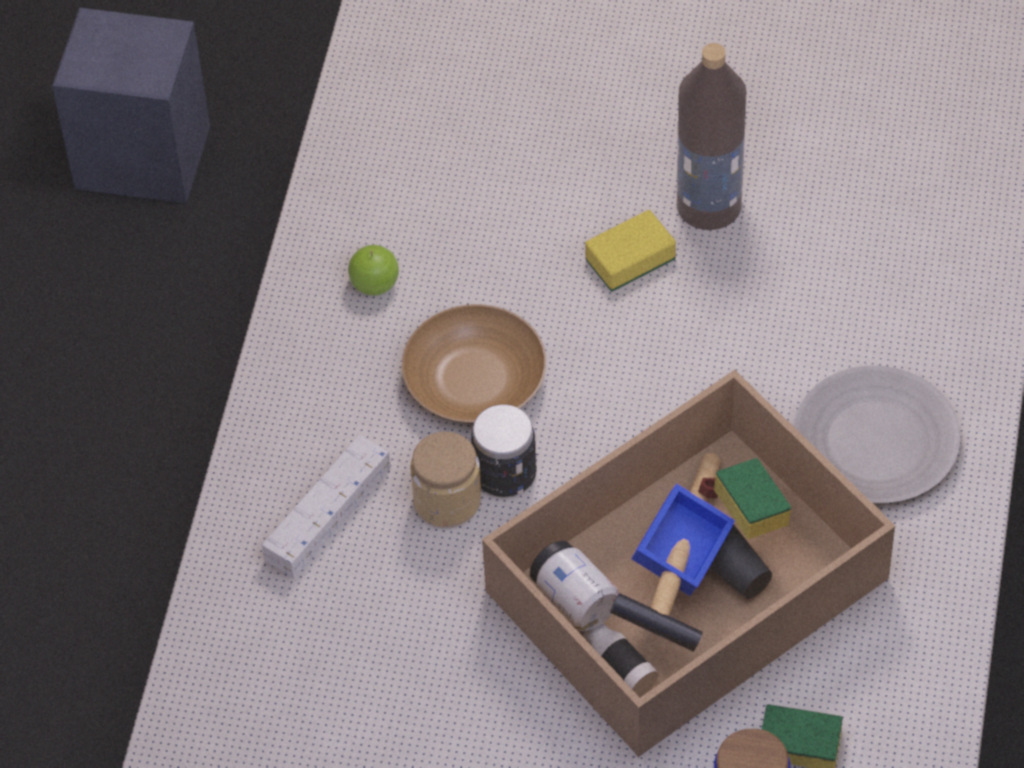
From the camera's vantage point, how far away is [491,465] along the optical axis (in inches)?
163.25

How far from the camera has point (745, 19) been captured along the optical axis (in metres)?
4.658

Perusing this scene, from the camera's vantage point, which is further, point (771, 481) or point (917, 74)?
point (917, 74)

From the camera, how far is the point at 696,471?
4218 mm

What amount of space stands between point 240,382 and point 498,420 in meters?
0.378

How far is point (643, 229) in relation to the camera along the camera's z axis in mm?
4398

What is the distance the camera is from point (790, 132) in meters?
4.538

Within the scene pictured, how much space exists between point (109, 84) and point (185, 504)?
2.255 ft

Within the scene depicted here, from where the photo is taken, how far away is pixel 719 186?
4.370 metres

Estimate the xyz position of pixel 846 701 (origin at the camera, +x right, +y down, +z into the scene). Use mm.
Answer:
(404, 383, 4022)

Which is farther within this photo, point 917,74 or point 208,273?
point 208,273

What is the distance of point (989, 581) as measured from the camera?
13.499 ft

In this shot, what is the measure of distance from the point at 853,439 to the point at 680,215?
0.423m

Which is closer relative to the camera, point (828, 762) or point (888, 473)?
point (828, 762)

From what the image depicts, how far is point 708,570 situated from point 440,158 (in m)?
0.750

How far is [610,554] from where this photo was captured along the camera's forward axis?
163.37 inches

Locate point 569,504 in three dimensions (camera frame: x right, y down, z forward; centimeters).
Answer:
(7.1, 14.8, 409.8)
